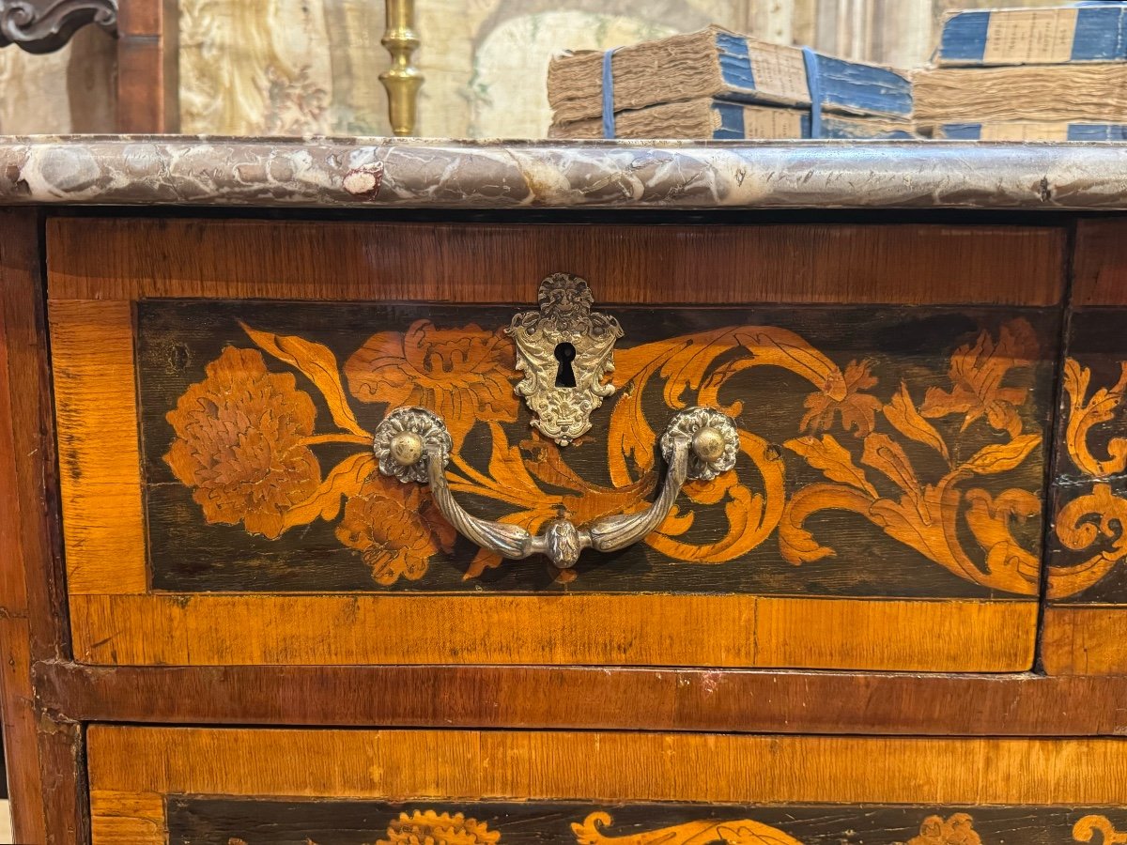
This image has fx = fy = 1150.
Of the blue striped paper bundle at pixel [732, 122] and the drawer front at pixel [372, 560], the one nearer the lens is the drawer front.
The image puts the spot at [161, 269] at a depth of 46.7 cm.
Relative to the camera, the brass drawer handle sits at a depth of 46.9 cm.
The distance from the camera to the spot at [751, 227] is 46.2 cm.
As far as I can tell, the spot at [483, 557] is 48.9 cm from the camera.
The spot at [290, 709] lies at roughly 49.2 cm from the camera.
